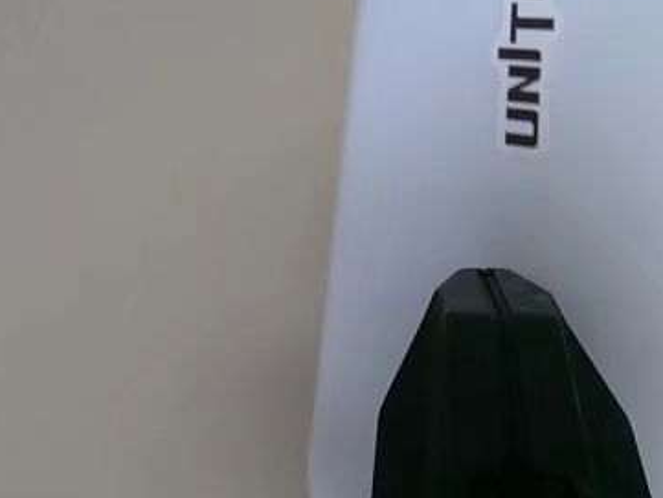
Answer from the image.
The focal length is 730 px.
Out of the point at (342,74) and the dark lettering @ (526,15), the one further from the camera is the point at (342,74).
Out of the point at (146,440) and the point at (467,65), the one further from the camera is the point at (146,440).
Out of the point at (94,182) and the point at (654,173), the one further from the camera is the point at (94,182).
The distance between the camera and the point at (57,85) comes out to 21.7 centimetres.
